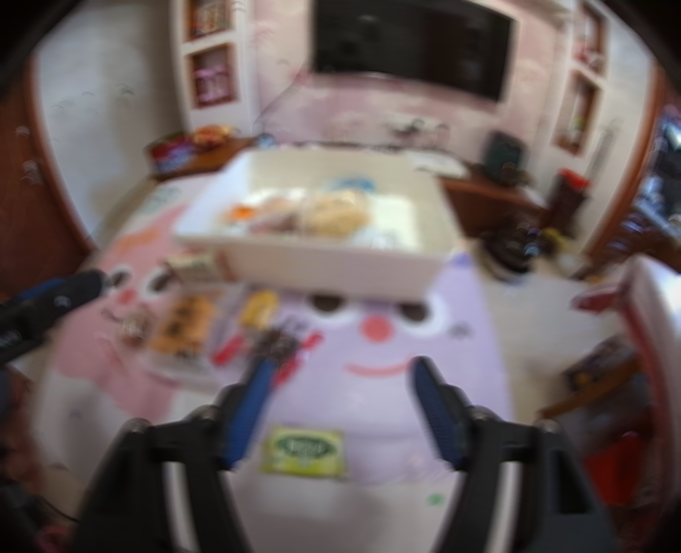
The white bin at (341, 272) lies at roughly twenty-six centimetres from the camera.
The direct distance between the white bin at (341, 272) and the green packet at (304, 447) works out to seventeen centimetres.
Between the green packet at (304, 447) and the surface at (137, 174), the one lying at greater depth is the surface at (137, 174).
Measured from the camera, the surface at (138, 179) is one hundred seventy-six centimetres away.
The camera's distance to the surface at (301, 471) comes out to seventeen centimetres.
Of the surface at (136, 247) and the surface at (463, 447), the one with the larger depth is the surface at (136, 247).
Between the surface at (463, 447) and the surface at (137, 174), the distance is two hundred eighty-four centimetres.
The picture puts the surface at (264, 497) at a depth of sixteen centimetres.
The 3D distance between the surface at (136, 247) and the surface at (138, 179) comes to two hundred thirty-four centimetres.
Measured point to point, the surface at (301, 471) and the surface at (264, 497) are five centimetres apart.
